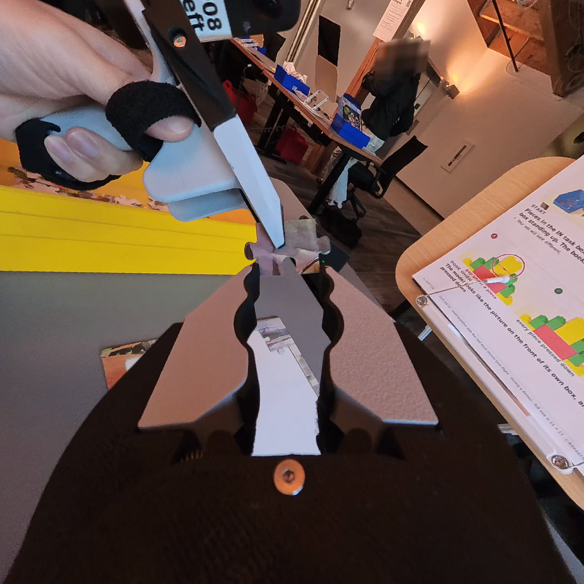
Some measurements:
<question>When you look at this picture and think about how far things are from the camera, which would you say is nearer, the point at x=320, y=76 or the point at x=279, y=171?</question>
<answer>The point at x=320, y=76</answer>
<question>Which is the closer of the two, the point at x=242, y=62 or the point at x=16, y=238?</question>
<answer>The point at x=16, y=238</answer>
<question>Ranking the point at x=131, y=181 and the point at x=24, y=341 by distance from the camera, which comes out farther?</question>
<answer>The point at x=131, y=181</answer>
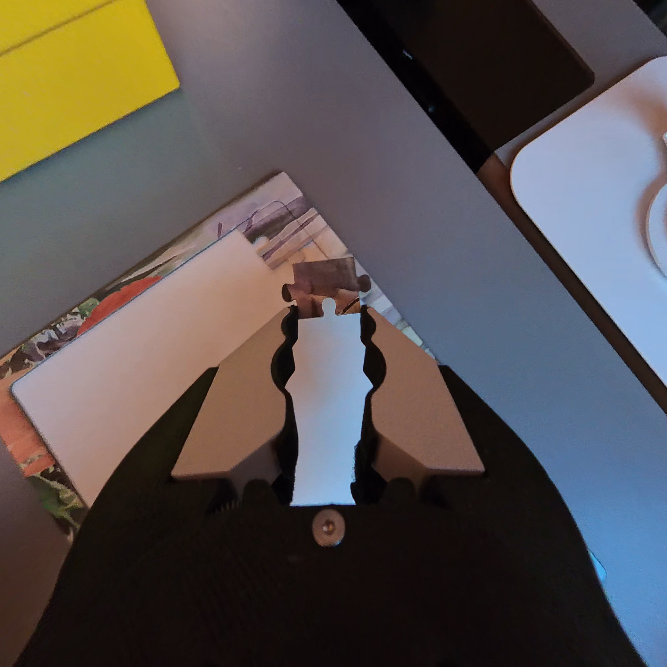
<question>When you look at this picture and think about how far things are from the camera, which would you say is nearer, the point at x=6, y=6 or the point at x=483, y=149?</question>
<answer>The point at x=6, y=6</answer>
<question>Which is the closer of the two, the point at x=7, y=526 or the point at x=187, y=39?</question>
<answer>The point at x=7, y=526</answer>
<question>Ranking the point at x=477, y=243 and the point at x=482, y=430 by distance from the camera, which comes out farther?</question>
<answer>The point at x=477, y=243</answer>
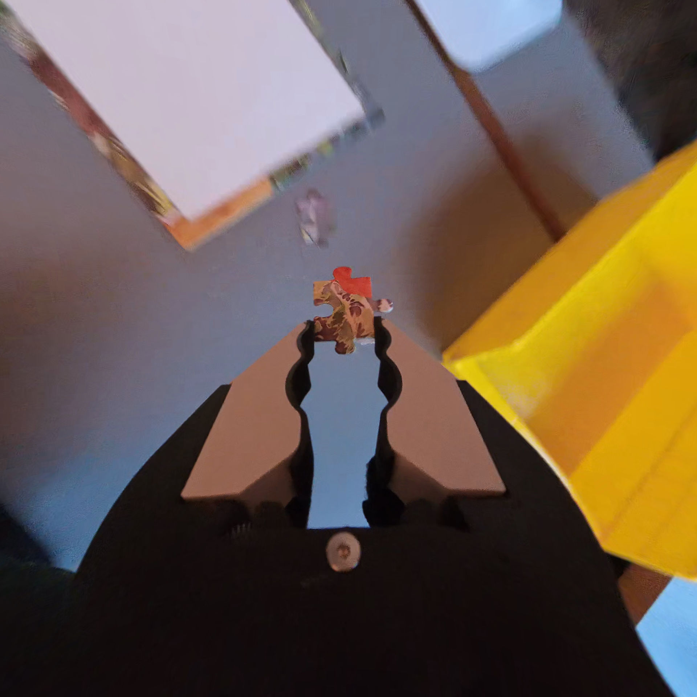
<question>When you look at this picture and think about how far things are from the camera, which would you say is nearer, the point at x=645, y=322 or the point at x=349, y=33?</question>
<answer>The point at x=349, y=33</answer>
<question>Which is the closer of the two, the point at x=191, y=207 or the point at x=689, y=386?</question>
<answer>The point at x=191, y=207</answer>
